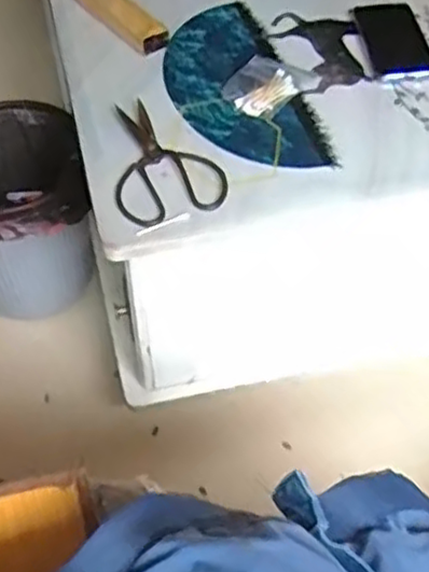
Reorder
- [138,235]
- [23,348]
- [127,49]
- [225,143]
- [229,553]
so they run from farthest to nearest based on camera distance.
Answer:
[23,348]
[127,49]
[225,143]
[138,235]
[229,553]

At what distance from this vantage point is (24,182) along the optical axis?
1178 millimetres

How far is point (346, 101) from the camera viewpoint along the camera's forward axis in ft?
2.862

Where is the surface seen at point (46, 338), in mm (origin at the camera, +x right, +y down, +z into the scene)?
(-258, 81, 1100)

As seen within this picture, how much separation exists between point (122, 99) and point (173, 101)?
0.063 metres

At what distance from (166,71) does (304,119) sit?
0.193 metres

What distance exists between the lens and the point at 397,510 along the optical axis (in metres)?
0.546

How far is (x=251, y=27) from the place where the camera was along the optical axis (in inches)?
38.67

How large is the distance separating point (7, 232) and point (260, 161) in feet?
1.178

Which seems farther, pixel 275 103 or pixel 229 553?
pixel 275 103

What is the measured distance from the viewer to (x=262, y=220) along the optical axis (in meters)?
0.765

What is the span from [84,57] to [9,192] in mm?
339

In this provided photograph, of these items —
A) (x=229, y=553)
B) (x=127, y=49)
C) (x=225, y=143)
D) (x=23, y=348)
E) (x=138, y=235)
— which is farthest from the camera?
(x=23, y=348)

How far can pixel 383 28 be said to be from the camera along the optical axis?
96.4 cm

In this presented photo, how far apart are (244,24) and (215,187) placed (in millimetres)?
338

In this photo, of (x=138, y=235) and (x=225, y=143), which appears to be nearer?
(x=138, y=235)

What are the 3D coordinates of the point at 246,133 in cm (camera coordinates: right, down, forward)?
(3.6, -17.7, 83.8)

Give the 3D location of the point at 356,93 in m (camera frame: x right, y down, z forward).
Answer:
(0.171, -0.234, 0.886)

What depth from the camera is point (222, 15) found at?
100.9 centimetres

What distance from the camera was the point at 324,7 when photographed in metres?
1.018

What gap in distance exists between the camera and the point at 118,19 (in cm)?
94.8

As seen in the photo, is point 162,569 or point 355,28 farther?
point 355,28

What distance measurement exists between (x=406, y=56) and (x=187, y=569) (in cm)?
74.1
